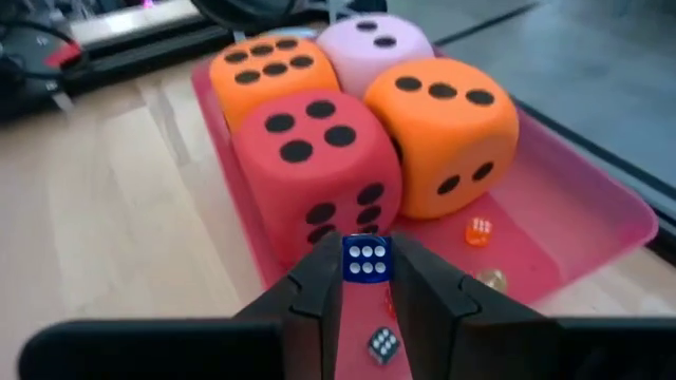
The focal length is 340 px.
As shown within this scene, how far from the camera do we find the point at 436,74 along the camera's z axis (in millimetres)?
213

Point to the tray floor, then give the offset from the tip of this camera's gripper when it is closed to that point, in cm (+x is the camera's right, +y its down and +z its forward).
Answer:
(570, 212), offset (15.1, -0.3, 12.4)

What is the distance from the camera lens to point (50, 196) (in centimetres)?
26.6

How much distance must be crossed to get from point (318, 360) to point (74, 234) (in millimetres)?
258

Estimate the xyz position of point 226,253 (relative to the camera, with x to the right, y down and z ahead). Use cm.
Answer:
(-7.2, 4.3, 22.9)

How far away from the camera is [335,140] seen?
0.580 feet

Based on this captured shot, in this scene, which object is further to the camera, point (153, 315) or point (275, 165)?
point (153, 315)

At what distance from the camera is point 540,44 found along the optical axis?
2088 millimetres

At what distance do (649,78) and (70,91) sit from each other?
250.0 cm

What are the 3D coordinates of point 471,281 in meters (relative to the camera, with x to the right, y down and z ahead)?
(0.029, 0.019, 0.072)

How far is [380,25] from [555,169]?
16.3 centimetres

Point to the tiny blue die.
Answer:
(367, 260)

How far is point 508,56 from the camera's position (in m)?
2.017

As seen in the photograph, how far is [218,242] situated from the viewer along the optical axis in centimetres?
23.5

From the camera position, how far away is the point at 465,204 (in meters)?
0.233

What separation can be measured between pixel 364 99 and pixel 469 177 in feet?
0.266

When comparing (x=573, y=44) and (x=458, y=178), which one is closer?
(x=458, y=178)

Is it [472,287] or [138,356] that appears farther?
[472,287]

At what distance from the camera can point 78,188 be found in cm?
27.1
